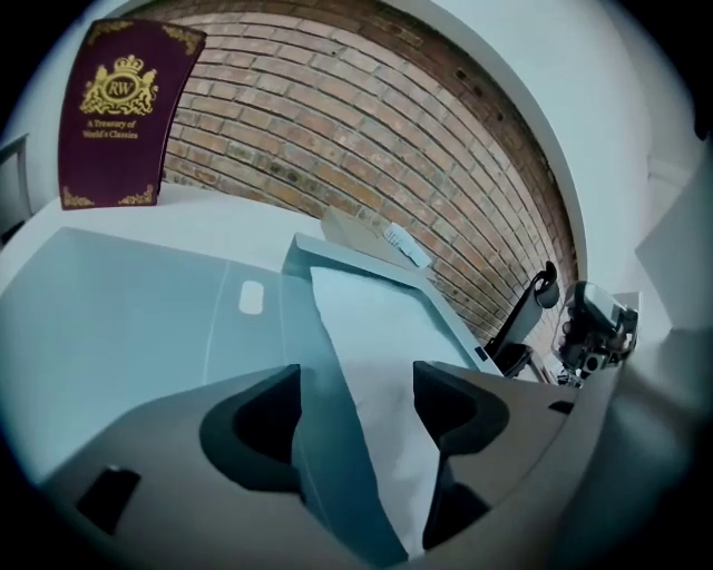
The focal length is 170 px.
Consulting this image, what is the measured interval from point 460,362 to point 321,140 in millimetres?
592

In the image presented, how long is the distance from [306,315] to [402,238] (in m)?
0.291

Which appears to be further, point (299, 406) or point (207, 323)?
point (207, 323)

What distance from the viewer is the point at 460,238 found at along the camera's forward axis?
0.575 metres

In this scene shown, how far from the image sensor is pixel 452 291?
0.720 meters

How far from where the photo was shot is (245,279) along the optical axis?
14.4 centimetres

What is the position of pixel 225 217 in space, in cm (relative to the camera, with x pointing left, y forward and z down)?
(18.7, 19.3, -9.4)

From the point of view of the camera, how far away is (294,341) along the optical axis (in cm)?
12.9

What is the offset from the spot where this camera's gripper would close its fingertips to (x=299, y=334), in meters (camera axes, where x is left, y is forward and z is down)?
(0.058, 0.027, -0.010)

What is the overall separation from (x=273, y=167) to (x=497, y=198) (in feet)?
2.556

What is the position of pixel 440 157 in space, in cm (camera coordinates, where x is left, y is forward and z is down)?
(-25.7, 41.8, -39.2)

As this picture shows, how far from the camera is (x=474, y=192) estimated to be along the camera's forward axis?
0.474 m

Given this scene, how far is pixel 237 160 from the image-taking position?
0.390 meters

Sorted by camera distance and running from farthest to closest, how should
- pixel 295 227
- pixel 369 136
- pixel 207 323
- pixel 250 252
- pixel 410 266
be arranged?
pixel 369 136 > pixel 410 266 > pixel 295 227 > pixel 250 252 > pixel 207 323

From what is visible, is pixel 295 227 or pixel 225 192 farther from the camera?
pixel 225 192

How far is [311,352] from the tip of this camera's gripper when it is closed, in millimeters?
50

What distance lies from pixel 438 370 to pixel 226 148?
0.710 meters

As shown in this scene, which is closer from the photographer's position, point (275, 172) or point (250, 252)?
point (250, 252)

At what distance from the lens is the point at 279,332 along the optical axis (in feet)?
0.419

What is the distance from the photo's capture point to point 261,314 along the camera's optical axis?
0.130m

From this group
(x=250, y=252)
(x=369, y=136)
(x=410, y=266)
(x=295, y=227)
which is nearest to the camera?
(x=250, y=252)

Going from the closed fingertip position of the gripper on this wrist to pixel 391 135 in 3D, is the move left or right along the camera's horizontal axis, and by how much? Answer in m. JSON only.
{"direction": "right", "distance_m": 0.089}

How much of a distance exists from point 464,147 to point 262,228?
0.617 meters

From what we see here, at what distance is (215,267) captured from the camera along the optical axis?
0.435 feet

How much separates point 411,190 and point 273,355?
1.834ft

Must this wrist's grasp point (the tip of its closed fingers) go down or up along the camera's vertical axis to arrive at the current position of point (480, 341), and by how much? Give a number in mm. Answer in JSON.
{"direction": "down", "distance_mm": 352}

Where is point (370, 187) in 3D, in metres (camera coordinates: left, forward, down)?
(-0.039, 0.475, -0.296)
